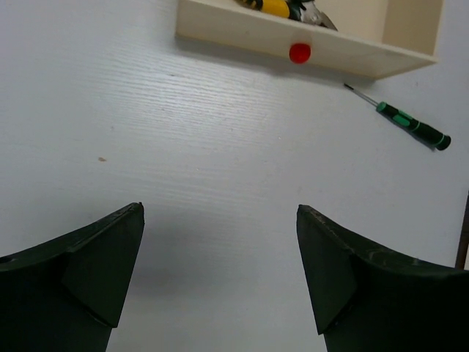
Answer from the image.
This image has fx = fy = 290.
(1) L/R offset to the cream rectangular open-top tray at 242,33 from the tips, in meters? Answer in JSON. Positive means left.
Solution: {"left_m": -0.015}
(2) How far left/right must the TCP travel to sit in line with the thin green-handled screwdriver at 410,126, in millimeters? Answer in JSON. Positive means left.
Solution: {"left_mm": -209}
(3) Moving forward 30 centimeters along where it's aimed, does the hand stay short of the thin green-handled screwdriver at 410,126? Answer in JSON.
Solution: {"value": false}
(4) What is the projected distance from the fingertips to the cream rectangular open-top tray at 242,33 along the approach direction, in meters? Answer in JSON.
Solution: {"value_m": 0.167}
